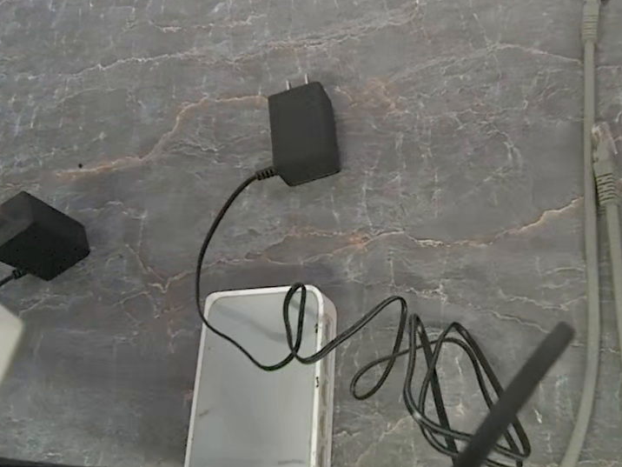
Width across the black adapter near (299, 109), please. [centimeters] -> 3.9 centimeters
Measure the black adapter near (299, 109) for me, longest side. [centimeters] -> 5.5 centimeters
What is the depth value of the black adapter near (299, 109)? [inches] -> 13.9 inches
